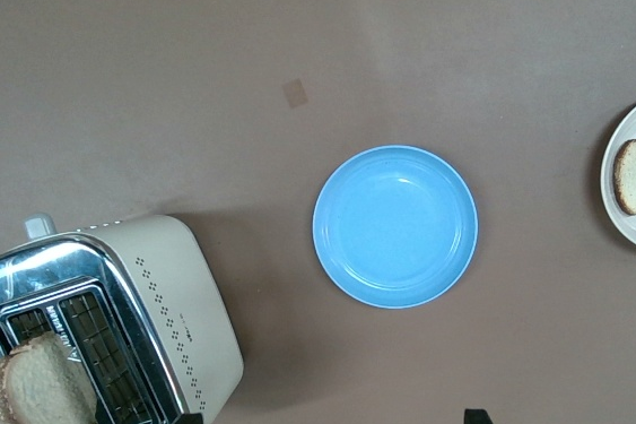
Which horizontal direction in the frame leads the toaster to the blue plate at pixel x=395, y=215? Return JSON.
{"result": "right"}

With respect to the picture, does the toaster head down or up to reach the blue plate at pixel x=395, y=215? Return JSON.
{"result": "up"}

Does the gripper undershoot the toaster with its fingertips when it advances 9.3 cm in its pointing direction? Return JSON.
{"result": true}

